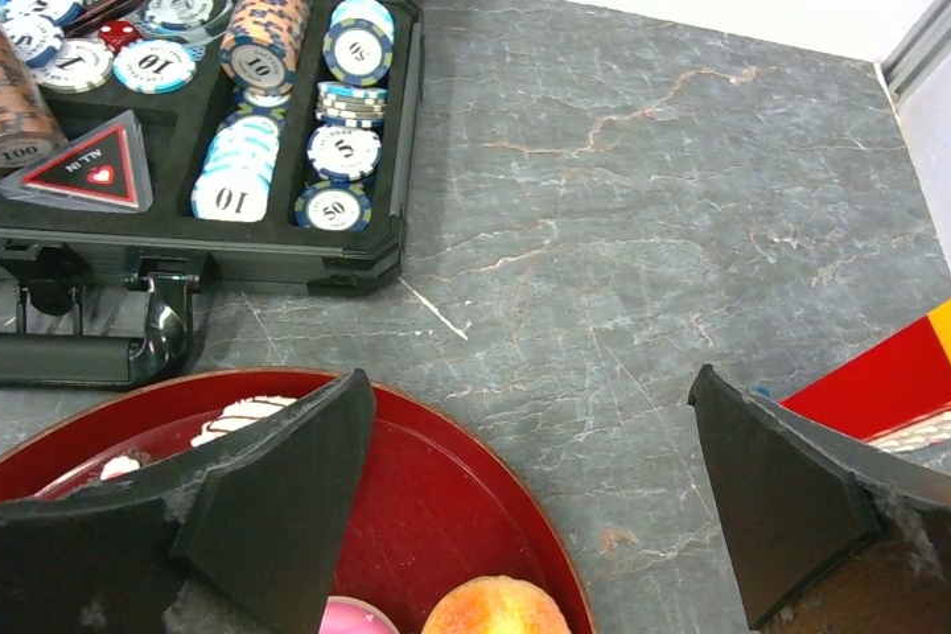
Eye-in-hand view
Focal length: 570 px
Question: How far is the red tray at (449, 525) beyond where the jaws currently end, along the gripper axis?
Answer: 1.5 cm forward.

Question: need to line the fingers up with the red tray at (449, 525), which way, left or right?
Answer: Left!

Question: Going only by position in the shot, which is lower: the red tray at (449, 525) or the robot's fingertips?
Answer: The red tray at (449, 525).

